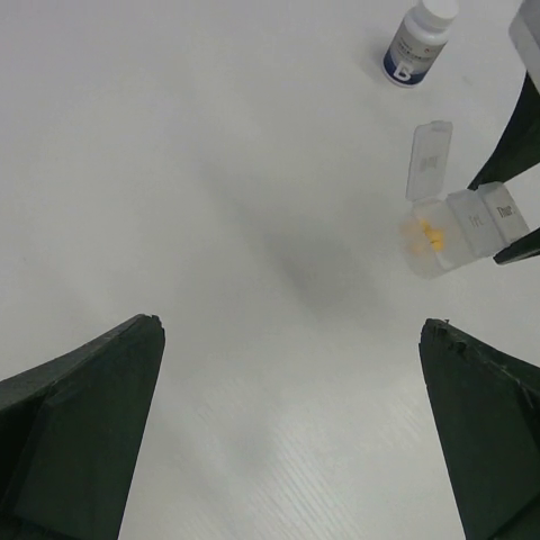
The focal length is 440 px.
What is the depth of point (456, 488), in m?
0.117
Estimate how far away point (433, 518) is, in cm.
33.9
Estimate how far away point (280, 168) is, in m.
0.416
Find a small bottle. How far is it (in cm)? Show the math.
Pixel: (420, 39)
Edges: (399, 28), (440, 50)
Size in pixels = sqrt((440 - 399)**2 + (50 - 28)**2) = 47 px
Real size ~ 4.6 cm
Distance = focal length * real size / size in pixels = 440 * 4.6 / 47 = 43.1 cm
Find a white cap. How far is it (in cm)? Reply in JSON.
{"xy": [430, 16], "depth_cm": 41.3}
